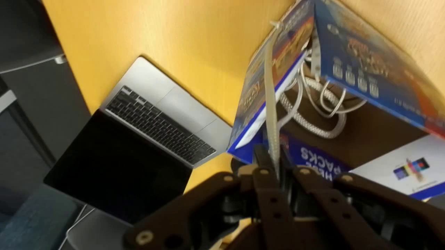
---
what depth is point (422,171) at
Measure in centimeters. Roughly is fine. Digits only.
32
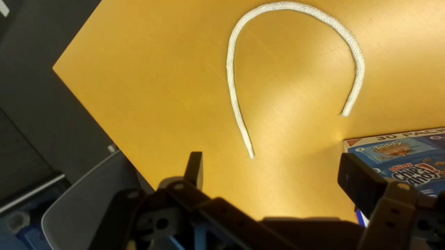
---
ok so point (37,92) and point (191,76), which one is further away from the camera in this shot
point (37,92)
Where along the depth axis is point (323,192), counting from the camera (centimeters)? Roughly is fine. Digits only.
56
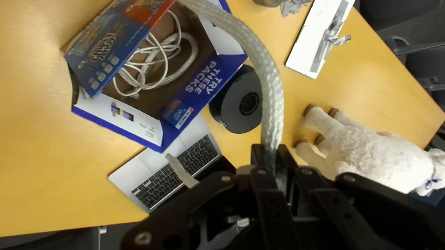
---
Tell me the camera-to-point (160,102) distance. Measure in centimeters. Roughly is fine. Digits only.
51
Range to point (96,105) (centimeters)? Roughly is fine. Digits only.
36
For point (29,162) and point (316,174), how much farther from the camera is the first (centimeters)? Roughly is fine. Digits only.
42
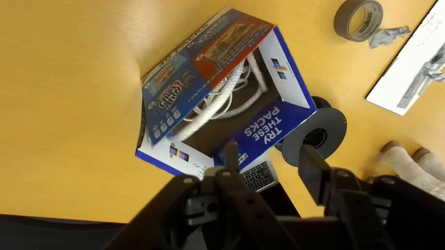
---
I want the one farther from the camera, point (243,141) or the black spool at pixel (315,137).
black spool at pixel (315,137)
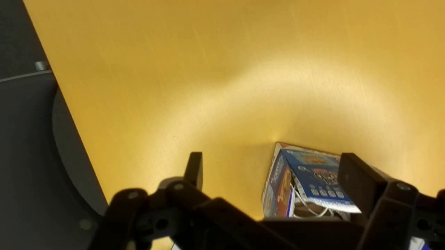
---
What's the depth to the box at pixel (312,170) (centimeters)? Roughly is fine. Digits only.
47
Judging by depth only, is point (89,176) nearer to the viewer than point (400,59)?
nope
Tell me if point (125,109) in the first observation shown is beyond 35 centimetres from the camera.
yep
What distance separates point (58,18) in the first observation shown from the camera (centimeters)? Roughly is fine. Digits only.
47
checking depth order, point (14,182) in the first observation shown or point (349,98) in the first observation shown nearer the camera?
point (349,98) in the first observation shown
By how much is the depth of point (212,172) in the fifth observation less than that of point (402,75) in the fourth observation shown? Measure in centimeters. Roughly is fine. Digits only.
10
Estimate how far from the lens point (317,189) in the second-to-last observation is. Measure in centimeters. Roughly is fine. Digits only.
14
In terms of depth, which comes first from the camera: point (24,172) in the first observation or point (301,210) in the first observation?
point (301,210) in the first observation
